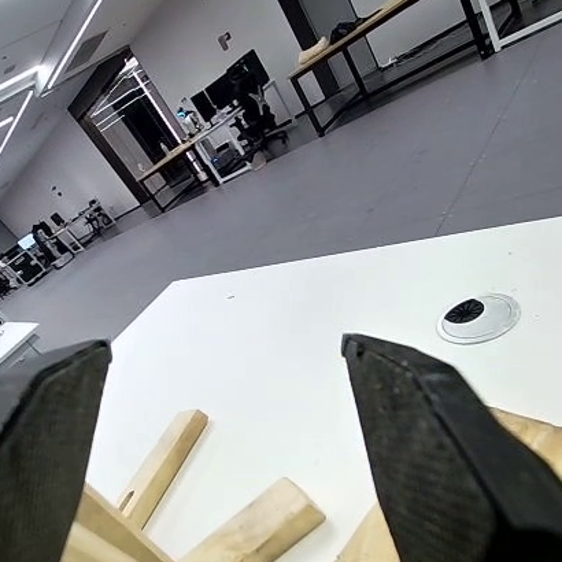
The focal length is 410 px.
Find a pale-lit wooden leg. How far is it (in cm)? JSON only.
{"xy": [161, 466], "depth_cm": 39.1}
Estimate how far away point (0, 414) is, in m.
0.064
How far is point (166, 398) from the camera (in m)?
0.527
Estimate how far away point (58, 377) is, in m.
0.075
